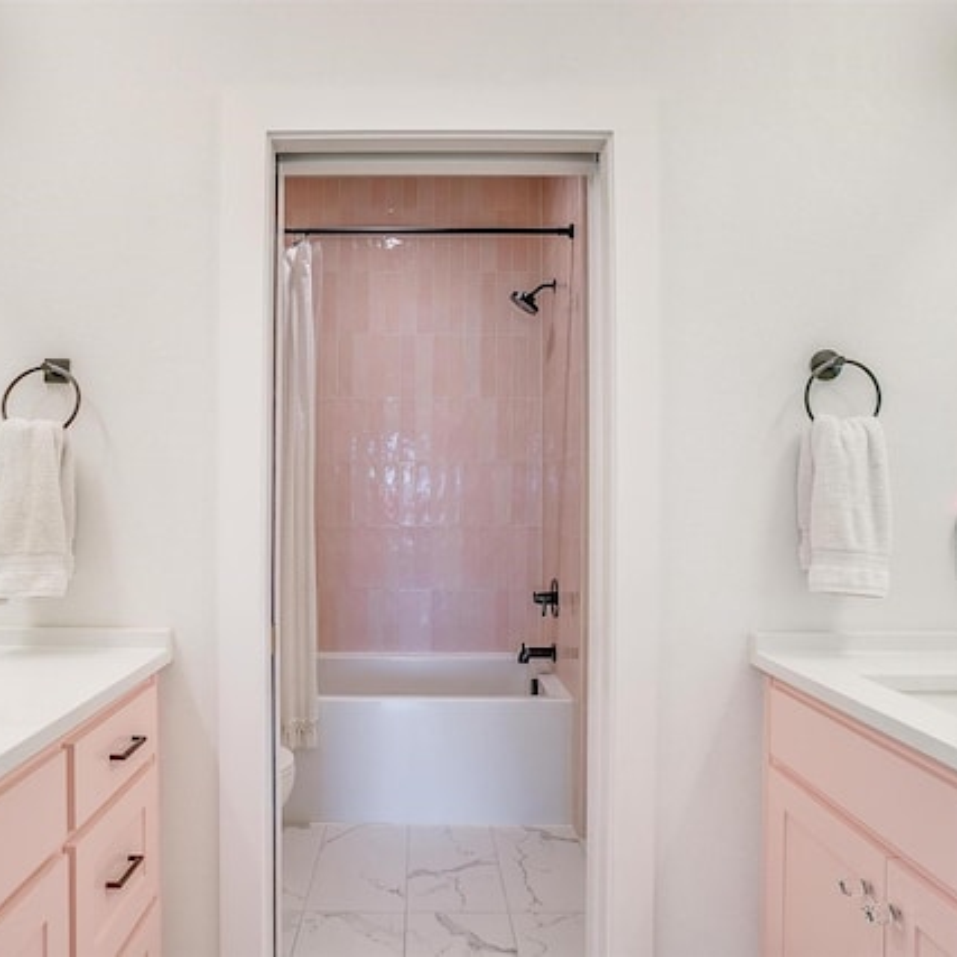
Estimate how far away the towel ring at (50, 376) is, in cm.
155.2
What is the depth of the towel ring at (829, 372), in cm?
155.8
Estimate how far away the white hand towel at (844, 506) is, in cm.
146.4
